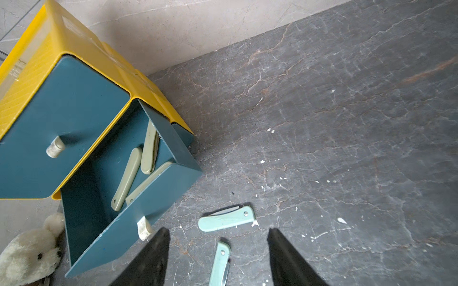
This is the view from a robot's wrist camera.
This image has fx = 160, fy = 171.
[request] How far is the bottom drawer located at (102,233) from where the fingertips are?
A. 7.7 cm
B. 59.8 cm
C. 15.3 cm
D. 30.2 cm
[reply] C
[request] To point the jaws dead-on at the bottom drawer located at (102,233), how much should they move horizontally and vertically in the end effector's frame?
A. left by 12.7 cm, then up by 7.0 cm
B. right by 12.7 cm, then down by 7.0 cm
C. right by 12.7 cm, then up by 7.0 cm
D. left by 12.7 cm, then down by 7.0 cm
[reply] D
